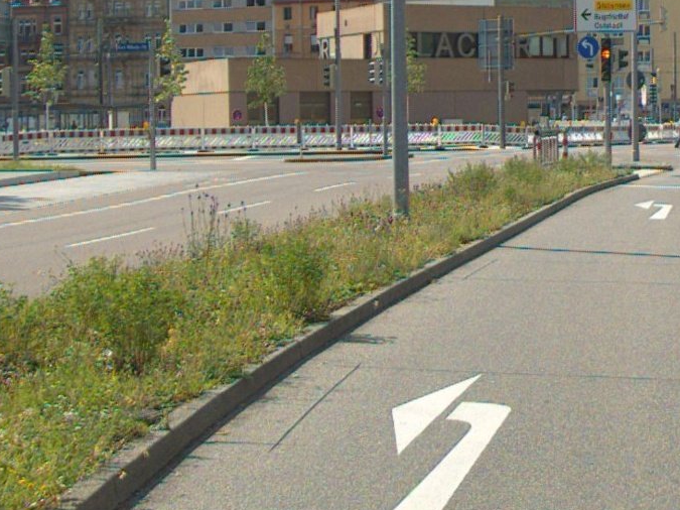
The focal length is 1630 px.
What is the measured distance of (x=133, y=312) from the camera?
30.7 ft

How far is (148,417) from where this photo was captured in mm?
7797

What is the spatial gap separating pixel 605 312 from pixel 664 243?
22.5ft

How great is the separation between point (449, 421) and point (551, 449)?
2.43 ft

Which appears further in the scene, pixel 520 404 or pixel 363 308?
pixel 363 308

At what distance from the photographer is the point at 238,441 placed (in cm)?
787

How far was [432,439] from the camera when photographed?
25.8ft

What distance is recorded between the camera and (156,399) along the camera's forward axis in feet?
26.8

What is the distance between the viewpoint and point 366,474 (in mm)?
7203

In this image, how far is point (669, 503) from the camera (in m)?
6.60

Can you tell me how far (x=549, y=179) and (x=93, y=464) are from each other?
83.1 ft

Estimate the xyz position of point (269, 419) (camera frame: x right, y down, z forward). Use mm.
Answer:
(-347, 791, 8424)

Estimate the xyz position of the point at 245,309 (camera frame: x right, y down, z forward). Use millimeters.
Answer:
(-583, 322, 10403)

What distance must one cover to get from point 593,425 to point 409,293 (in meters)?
6.31

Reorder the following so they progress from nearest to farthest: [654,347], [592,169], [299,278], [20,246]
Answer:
[654,347] < [299,278] < [20,246] < [592,169]

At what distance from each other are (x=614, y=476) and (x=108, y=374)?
2.68 m

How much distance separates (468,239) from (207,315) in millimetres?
8357

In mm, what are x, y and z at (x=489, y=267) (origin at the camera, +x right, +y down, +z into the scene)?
(1526, 124, 16706)

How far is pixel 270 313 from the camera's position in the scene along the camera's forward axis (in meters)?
9.94

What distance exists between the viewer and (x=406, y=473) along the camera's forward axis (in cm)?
713

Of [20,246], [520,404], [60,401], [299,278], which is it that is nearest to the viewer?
[60,401]

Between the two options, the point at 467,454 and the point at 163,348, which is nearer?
the point at 467,454
